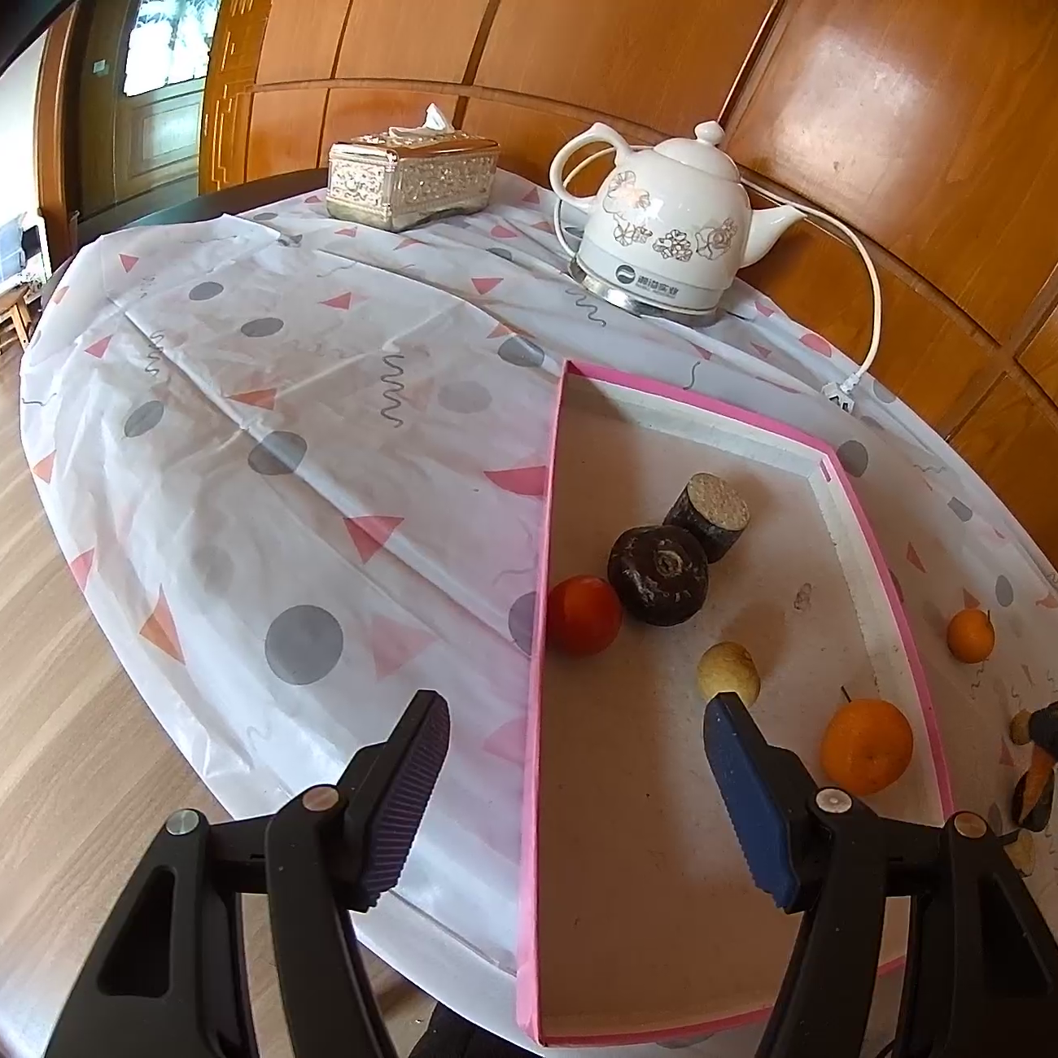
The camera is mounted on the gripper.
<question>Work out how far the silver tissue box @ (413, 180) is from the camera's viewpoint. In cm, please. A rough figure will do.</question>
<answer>~37 cm</answer>
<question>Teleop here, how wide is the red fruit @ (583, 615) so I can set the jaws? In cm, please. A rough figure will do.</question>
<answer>~3 cm</answer>
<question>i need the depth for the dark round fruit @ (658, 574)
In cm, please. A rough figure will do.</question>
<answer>~19 cm</answer>
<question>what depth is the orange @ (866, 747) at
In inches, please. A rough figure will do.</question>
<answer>~6 in</answer>
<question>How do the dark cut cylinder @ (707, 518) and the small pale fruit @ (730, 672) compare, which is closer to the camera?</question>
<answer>the small pale fruit</answer>
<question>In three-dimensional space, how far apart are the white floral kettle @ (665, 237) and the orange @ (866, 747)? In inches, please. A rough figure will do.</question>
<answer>~15 in</answer>
